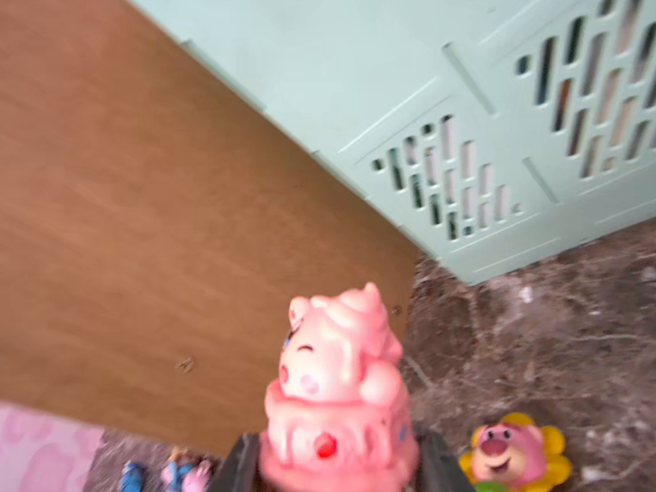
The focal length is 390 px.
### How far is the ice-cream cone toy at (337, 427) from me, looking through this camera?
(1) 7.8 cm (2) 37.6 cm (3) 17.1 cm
1

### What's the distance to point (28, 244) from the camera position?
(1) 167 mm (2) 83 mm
1

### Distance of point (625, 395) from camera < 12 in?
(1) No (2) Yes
2

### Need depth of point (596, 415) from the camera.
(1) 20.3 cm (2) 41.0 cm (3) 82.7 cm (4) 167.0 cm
1

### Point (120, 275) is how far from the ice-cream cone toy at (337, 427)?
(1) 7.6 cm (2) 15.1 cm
2

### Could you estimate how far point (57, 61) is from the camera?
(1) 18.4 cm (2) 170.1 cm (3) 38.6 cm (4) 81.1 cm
1

